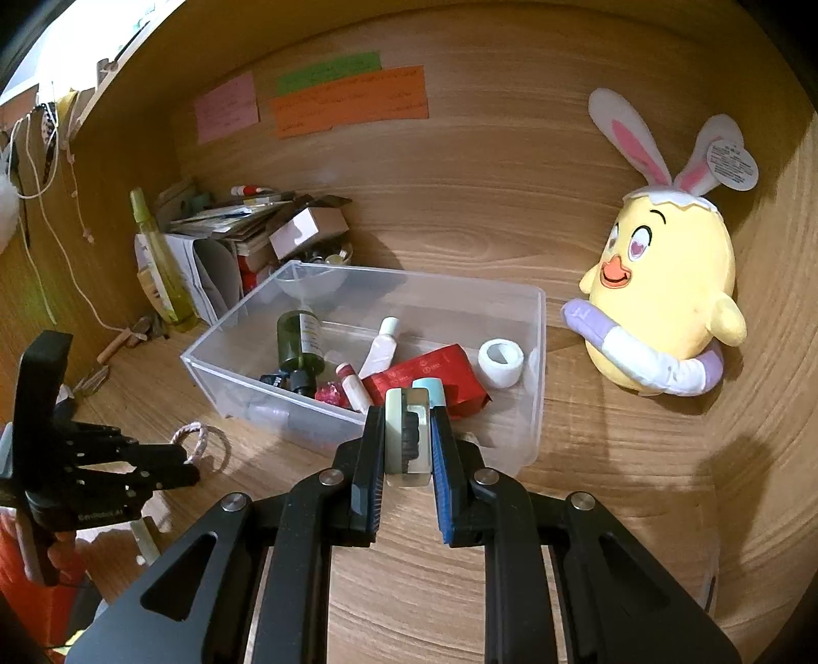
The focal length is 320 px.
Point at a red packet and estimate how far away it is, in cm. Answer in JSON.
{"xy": [447, 362], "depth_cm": 24.7}
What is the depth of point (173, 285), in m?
0.347
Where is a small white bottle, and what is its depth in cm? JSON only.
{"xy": [379, 360], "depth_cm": 27.7}
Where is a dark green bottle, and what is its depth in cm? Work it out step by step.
Position in the image: (299, 349)
Edge pixels: (278, 356), (323, 351)
Size in the image = √((323 − 278)² + (356 − 351)²) = 45 px
Real size ≈ 3.9 cm
Distance from the camera = focal length × real size / size in the image = 320 × 3.9 / 45 = 27.7 cm
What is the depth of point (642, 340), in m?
0.174
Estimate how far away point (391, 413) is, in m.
0.113
